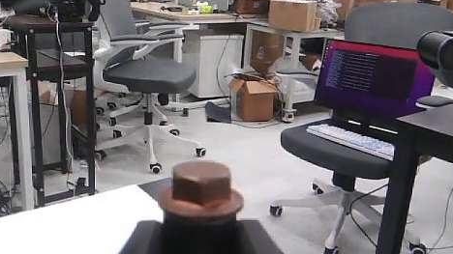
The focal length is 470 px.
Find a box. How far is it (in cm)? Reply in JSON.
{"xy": [288, 14], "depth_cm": 314.9}
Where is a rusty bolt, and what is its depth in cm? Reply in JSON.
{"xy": [200, 193], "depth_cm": 10.7}
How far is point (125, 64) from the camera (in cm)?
268.5
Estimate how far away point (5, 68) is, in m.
1.633
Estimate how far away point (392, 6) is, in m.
2.005
